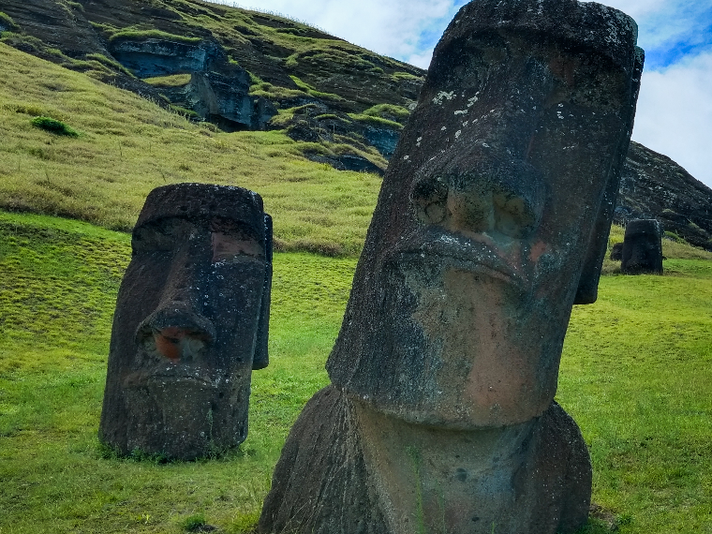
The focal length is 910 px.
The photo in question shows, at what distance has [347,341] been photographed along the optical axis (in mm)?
5983

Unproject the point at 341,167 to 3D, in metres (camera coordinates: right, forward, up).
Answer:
(-0.88, 57.04, 6.20)

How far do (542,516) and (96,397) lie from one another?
9.60 m

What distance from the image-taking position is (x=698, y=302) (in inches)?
964

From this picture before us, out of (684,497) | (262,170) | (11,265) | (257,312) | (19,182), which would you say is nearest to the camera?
(684,497)

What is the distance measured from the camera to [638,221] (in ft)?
107

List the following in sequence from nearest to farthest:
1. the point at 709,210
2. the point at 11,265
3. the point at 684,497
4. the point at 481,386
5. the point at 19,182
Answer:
the point at 481,386, the point at 684,497, the point at 11,265, the point at 19,182, the point at 709,210

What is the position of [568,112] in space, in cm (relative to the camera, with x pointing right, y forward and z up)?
(142, 602, 103)

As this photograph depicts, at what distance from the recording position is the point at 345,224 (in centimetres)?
3434

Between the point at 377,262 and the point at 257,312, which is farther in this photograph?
the point at 257,312

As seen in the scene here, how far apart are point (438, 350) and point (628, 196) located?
215ft

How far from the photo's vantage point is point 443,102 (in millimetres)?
6264

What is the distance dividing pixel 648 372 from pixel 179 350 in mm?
8683

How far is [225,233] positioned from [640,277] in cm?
2242

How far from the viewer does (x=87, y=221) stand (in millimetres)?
26634

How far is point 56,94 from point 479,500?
51.3 m

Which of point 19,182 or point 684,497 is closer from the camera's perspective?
point 684,497

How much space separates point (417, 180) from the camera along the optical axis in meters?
5.75

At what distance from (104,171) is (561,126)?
32493 mm

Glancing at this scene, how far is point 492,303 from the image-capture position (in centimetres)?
548

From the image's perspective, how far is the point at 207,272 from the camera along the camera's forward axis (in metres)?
9.92

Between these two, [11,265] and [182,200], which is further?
[11,265]

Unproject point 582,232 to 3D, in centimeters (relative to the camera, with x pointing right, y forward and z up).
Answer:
(147, 586, 22)
